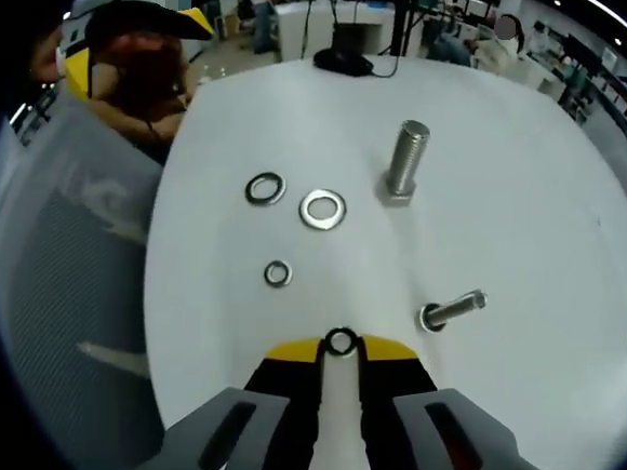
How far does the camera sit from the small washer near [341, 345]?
Maybe 13 cm.
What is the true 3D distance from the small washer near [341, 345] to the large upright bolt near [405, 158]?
It's about 13 cm.
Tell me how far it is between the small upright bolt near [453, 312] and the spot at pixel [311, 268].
About 9 cm apart.
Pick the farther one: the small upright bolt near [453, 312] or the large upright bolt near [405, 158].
The large upright bolt, by depth.
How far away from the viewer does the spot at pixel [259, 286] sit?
I'd estimate 15 cm.
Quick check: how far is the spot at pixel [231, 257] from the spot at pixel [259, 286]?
approx 3 cm
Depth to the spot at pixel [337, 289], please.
Roughly 15 cm from the viewpoint.
